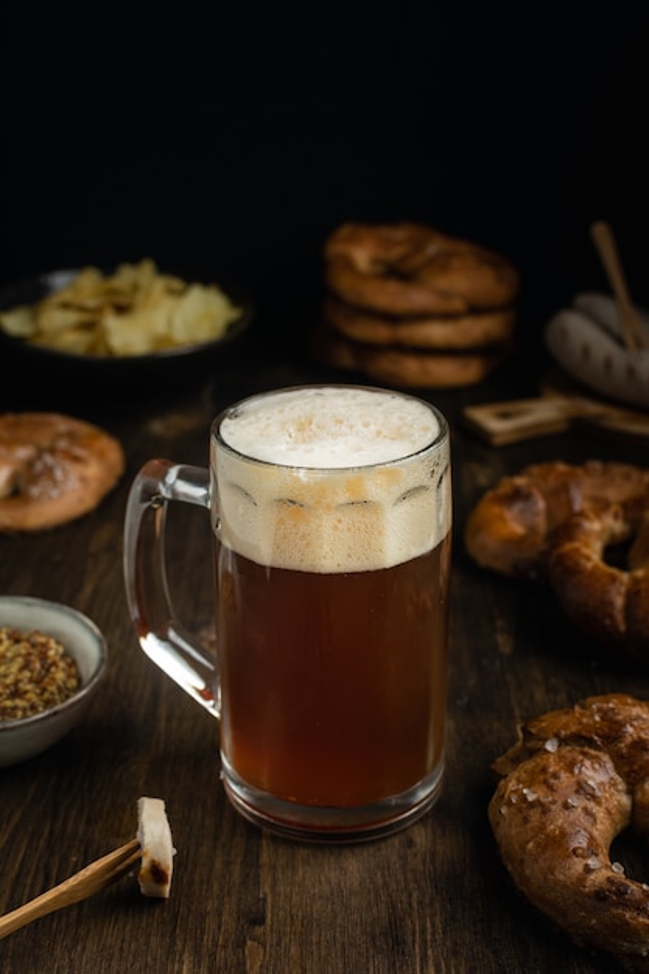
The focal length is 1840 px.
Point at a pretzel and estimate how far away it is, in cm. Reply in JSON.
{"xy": [414, 271], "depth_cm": 109.5}
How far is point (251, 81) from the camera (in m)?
1.15
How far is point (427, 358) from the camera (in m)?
1.09
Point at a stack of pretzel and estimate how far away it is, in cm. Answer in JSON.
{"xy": [414, 305], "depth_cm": 106.2}
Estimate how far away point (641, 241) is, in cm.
114.2
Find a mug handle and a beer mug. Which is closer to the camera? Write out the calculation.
Mug handle: at (154, 578), depth ~ 68.7 cm
Beer mug: at (312, 604), depth ~ 61.9 cm
Compare the depths: 61.9 < 68.7
Closer to the camera: beer mug
